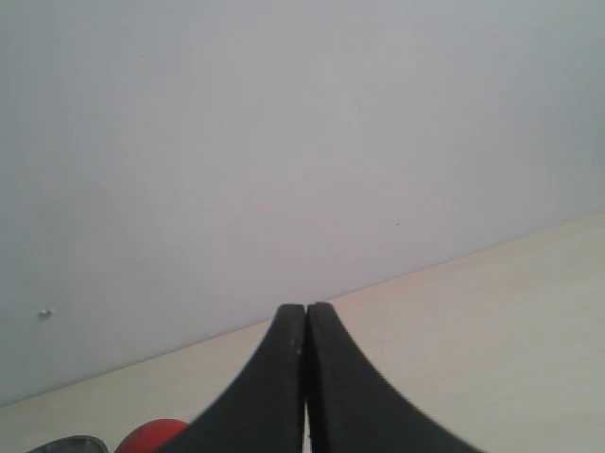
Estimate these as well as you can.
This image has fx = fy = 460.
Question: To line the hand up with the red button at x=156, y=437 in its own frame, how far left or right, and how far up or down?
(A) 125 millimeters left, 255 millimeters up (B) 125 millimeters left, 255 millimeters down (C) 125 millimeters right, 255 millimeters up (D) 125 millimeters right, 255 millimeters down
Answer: B

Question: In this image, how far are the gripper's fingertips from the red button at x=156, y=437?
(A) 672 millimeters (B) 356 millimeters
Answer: B

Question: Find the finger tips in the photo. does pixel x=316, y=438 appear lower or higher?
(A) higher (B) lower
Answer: B

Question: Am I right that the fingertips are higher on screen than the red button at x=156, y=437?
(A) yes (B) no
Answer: A

